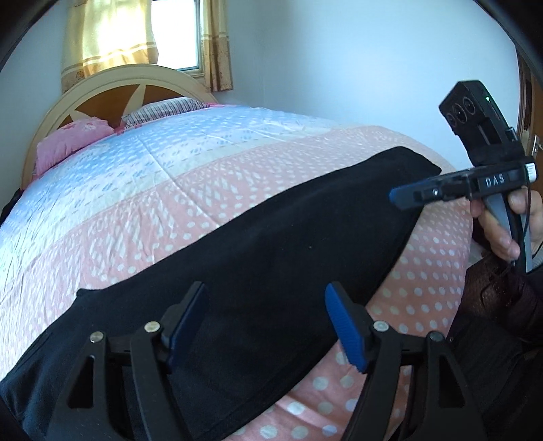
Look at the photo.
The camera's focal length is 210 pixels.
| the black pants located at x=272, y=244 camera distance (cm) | 20.0 |
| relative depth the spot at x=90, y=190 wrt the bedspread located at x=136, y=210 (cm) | 7.0 |
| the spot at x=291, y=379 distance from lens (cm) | 11.6 |
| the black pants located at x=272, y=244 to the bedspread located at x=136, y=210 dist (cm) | 22.8 |
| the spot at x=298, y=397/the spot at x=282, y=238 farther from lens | spot at x=282, y=238 |
